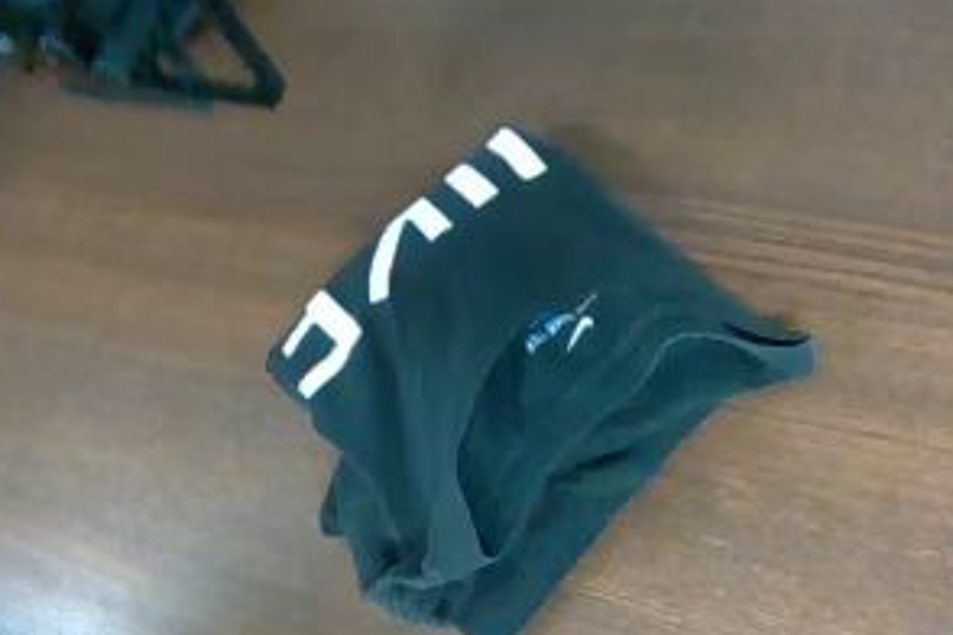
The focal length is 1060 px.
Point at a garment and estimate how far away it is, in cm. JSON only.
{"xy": [513, 354], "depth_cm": 50.3}
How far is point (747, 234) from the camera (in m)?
0.533
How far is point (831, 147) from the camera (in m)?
0.533
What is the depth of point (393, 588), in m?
0.512
